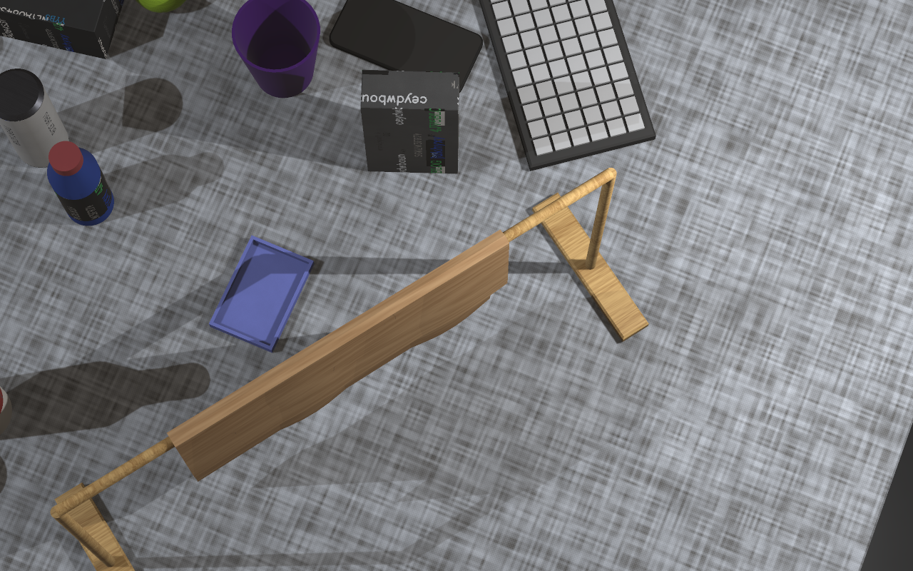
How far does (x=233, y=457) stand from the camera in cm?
182.9

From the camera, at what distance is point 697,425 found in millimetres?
1898

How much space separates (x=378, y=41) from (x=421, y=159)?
0.489 ft

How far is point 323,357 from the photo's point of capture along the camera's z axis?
1.631m

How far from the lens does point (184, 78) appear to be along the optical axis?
6.562 ft

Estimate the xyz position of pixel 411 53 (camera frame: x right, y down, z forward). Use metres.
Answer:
(-0.045, -0.234, 2.000)

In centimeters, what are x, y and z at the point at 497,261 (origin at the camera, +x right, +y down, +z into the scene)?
(3.5, -2.0, 168.5)

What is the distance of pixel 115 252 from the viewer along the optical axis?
1.947 metres

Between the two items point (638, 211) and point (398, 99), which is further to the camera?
point (638, 211)

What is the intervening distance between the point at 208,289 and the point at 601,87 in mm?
439

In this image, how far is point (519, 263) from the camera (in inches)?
76.55

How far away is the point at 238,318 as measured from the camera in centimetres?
192.5

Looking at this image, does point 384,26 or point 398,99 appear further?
point 384,26

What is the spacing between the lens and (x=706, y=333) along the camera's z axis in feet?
6.314

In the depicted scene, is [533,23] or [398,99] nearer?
[398,99]

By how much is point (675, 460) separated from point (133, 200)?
0.591m

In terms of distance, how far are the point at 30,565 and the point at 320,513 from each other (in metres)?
0.276
